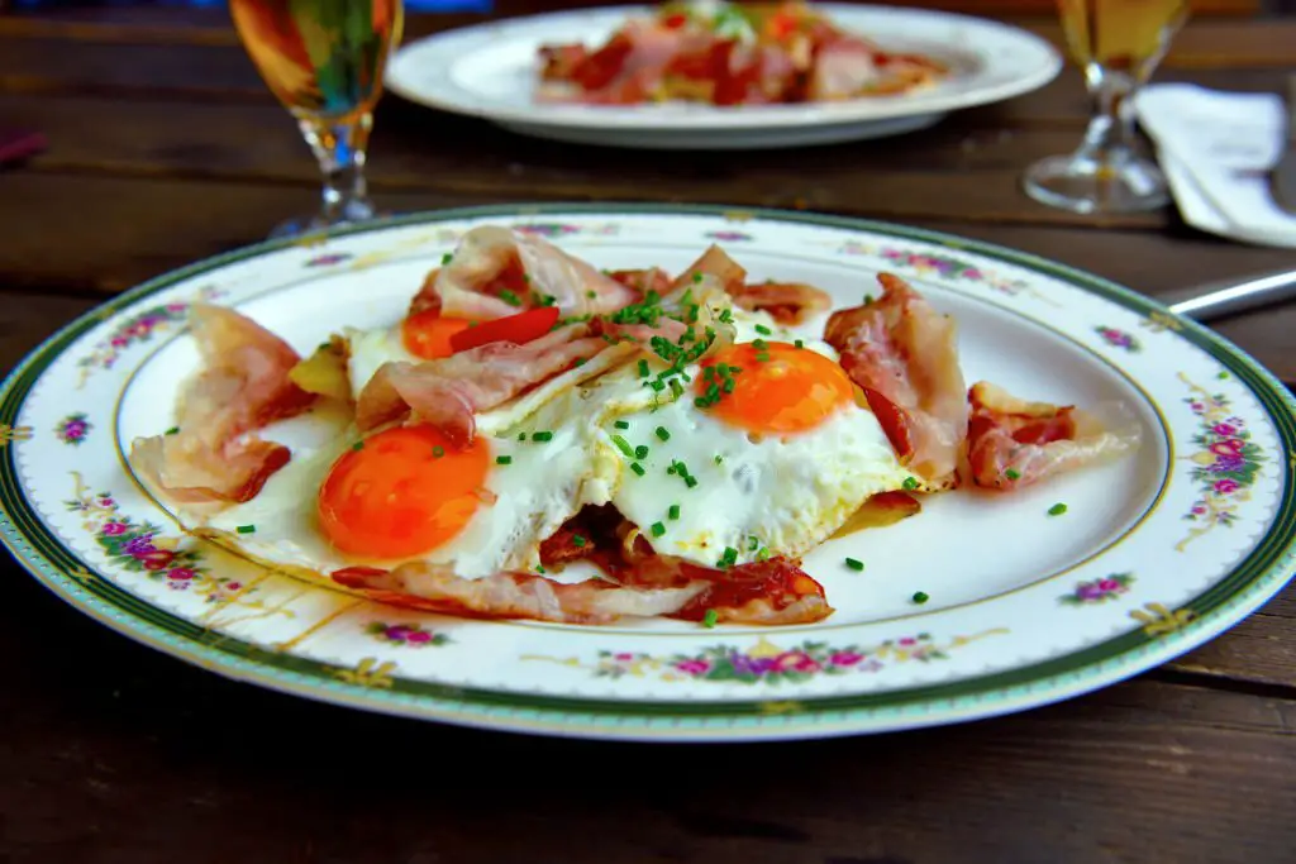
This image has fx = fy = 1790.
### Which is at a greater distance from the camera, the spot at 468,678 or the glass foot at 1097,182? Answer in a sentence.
The glass foot at 1097,182 is further.

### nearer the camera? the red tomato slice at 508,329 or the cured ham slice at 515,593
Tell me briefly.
the cured ham slice

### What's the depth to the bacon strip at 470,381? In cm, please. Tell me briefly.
Roughly 45.9 cm.

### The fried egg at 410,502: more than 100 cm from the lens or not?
nope

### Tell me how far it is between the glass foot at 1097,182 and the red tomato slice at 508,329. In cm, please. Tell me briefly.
Just about 31.5 cm.

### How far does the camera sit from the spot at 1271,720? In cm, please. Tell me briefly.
About 39.4 cm from the camera.

